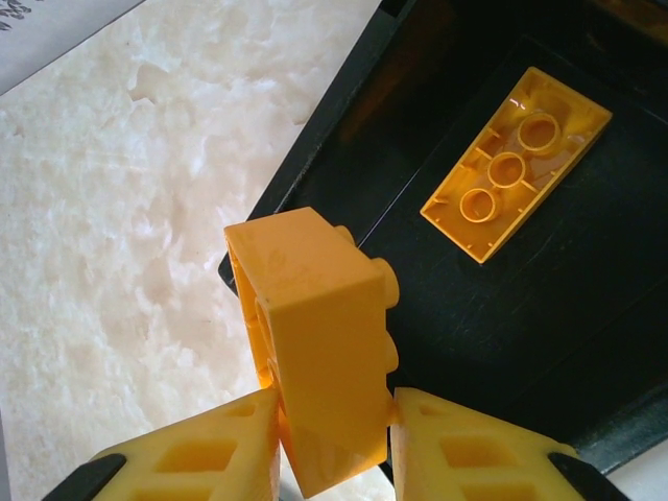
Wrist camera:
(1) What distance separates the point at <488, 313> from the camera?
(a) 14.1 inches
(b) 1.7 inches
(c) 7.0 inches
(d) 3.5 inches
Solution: c
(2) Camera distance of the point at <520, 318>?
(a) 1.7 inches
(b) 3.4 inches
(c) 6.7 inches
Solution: c
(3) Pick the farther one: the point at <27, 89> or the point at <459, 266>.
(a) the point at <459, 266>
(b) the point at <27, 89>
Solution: b
